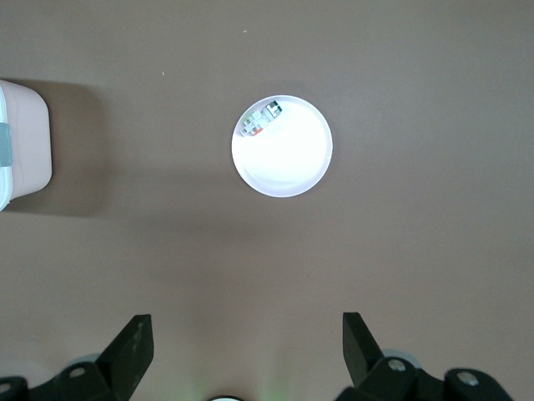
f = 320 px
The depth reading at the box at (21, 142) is 53 cm.
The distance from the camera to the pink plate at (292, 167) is 61 cm.
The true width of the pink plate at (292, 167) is 19 cm.
